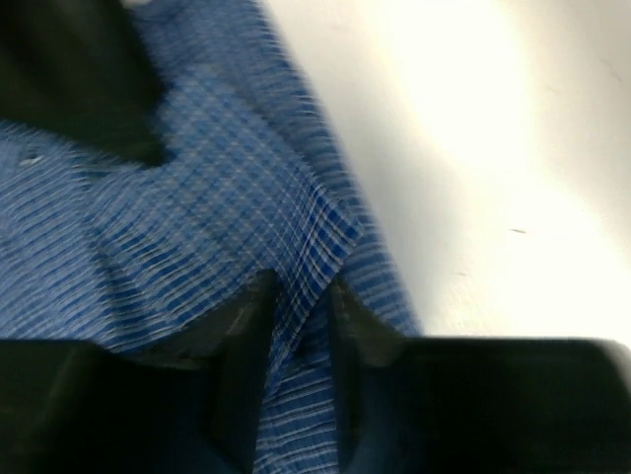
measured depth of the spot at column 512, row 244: 7.5 inches
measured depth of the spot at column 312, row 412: 6.7 inches
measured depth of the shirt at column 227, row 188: 7.2 inches
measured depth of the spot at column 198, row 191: 7.3 inches
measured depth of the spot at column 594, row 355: 1.3 inches
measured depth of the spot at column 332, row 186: 7.0 inches
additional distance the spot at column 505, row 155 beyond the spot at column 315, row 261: 1.5 inches
